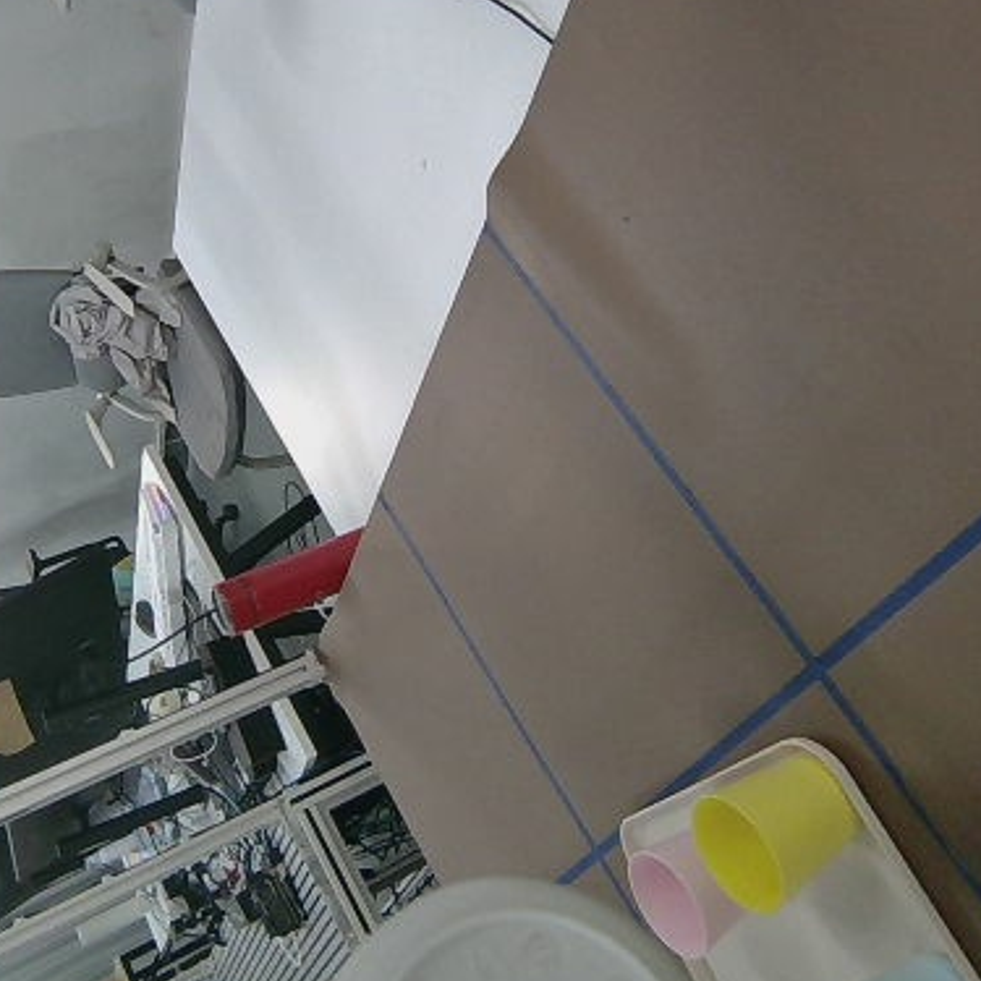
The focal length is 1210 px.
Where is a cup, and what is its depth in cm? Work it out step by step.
Location: (780, 822)
Endpoints: (710, 873), (841, 791)
Size in the image = √((841 - 710)² + (873 - 791)²) = 155 px
True size ≈ 9.6 cm
Distance = focal length · true size / size in the image = 1210 · 9.6 / 155 = 74.9 cm
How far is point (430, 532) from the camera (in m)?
1.161
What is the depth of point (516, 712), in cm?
112.1
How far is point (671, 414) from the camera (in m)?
0.804
